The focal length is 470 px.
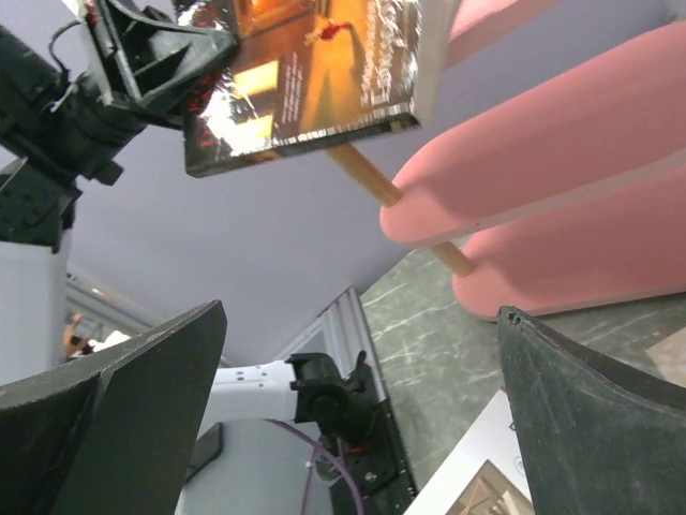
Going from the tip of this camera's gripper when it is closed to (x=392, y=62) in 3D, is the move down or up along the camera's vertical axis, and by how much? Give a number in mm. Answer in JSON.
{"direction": "up", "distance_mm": 124}

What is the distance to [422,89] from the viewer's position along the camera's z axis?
9.57 inches

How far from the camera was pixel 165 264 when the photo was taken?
0.843 metres

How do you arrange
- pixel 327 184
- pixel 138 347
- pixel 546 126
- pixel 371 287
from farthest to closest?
pixel 371 287 → pixel 327 184 → pixel 546 126 → pixel 138 347

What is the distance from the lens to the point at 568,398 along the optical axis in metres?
0.090

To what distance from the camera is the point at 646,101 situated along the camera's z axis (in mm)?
374

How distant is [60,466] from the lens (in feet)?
0.253

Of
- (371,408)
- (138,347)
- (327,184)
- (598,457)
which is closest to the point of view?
(598,457)

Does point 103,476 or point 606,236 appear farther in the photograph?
point 606,236

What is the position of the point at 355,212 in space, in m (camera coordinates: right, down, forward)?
(0.023, -0.079, 0.831)

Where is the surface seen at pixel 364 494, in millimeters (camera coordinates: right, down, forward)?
(29, 305, 599)

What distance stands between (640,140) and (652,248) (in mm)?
175

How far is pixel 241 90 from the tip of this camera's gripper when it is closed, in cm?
22.4

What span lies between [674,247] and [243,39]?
45.8 cm

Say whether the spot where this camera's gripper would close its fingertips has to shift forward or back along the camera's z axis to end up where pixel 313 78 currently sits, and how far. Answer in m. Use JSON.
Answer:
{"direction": "forward", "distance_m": 0.132}

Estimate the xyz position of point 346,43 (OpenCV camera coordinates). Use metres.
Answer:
(0.002, -0.125, 0.271)

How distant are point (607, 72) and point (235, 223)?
0.599 m

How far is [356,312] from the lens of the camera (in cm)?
84.9

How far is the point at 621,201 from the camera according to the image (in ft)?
1.771

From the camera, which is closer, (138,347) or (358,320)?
(138,347)

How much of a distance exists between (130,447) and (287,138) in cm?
22.0

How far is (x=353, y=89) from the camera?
264mm

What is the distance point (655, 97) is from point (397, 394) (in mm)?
483

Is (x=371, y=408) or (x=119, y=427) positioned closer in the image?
(x=119, y=427)

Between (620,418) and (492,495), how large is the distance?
0.436m

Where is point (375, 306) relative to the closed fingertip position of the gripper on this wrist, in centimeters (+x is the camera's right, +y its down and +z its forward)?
(5.4, 6.9, 67.8)

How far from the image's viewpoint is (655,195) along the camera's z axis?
1.673 ft
